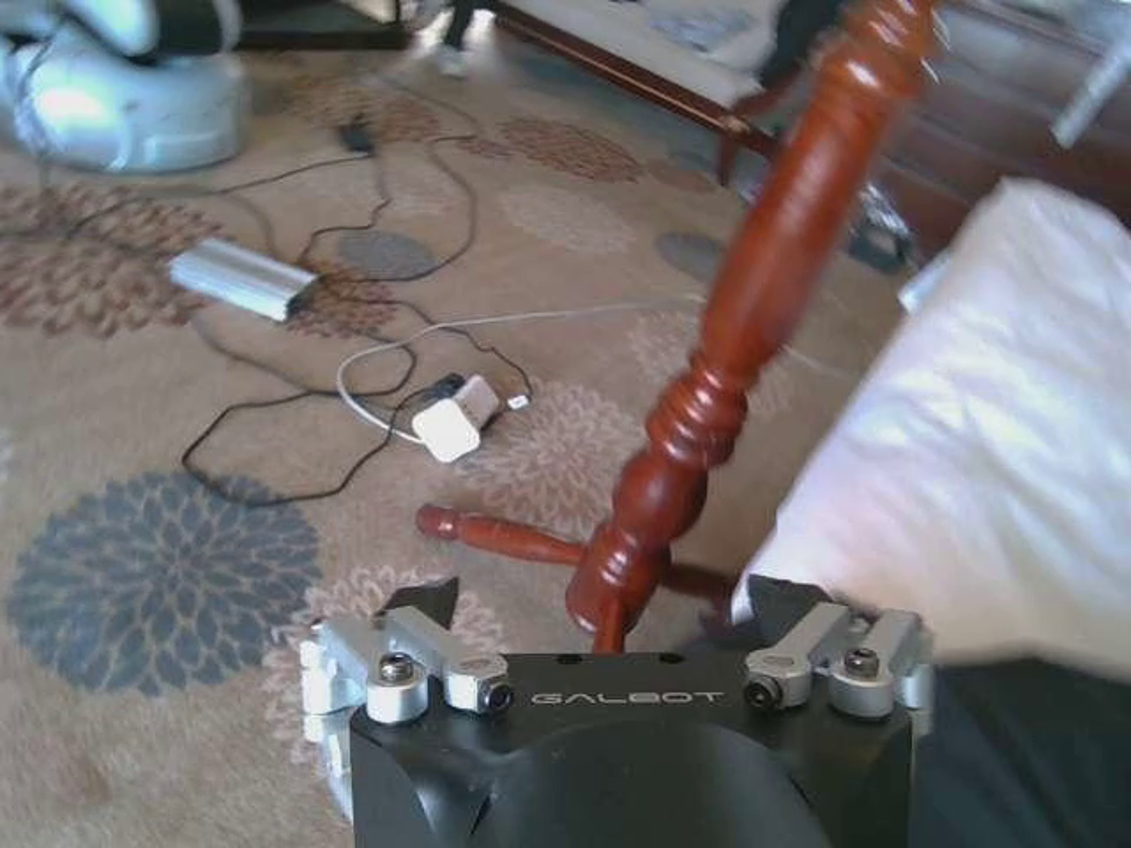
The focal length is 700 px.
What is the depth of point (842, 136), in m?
0.55
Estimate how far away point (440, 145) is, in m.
2.37
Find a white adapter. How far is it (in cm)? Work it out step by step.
Pixel: (449, 424)
Edges: (446, 400), (478, 446)
Size in pixels = √((478 - 446)² + (446 - 400)²) = 56 px
Real size ≈ 9.8 cm
Depth = focal length × real size / size in pixels = 700 × 9.8 / 56 = 122.5 cm
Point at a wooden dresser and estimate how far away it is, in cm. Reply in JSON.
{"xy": [1011, 69], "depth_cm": 247.9}
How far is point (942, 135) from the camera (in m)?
2.67
